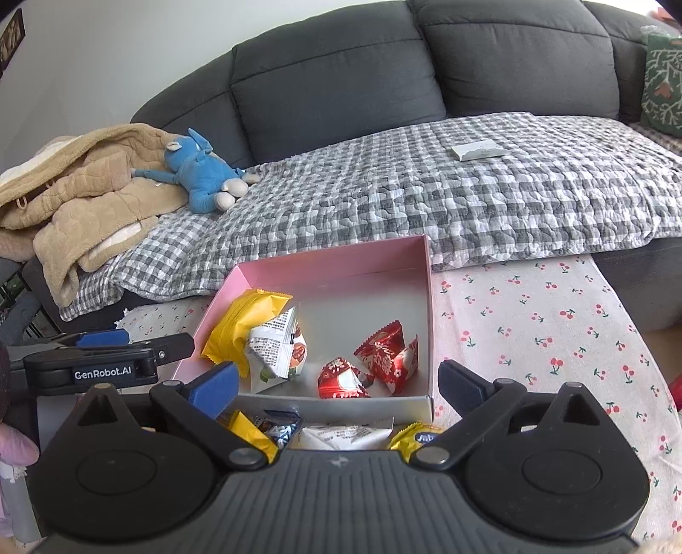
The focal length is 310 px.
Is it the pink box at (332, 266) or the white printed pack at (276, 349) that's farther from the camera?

The pink box

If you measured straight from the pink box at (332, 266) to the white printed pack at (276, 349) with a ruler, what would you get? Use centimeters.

~15.2 centimetres

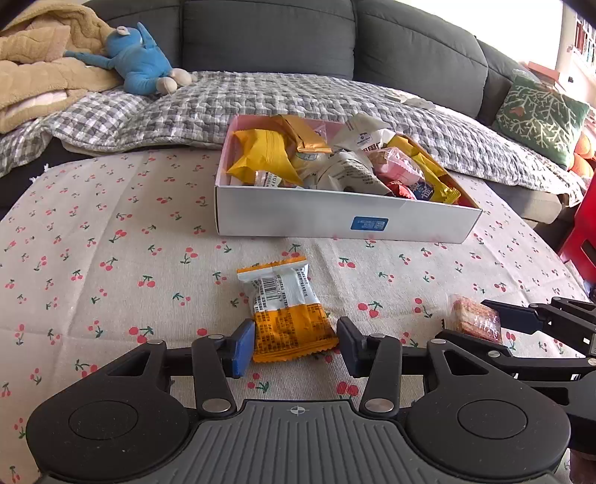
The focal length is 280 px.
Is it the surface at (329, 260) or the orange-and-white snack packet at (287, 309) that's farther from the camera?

The surface at (329, 260)

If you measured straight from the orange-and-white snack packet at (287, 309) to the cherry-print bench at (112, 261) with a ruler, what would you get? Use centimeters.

~15.2 centimetres

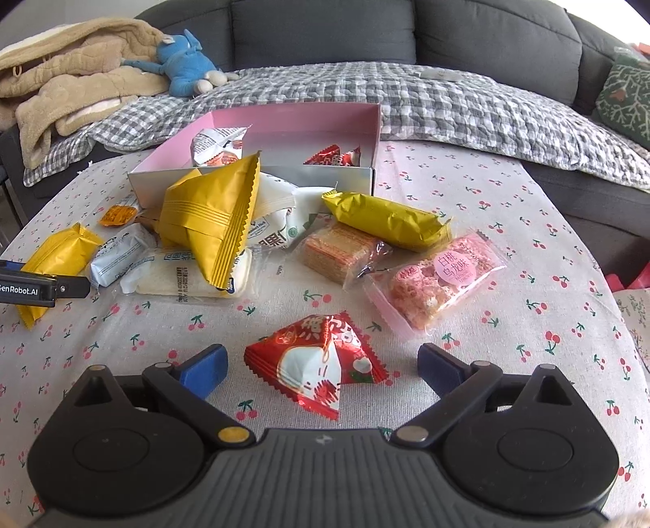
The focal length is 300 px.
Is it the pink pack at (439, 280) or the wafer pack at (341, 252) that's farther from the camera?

The wafer pack

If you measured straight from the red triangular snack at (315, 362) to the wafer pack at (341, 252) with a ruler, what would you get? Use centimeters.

~8.7 centimetres

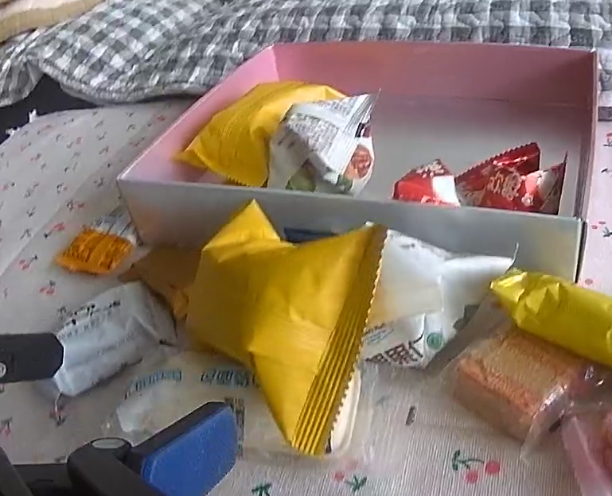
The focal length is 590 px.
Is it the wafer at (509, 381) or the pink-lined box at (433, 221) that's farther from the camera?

The pink-lined box

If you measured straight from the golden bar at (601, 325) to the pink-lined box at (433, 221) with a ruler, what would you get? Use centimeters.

~9.0 centimetres

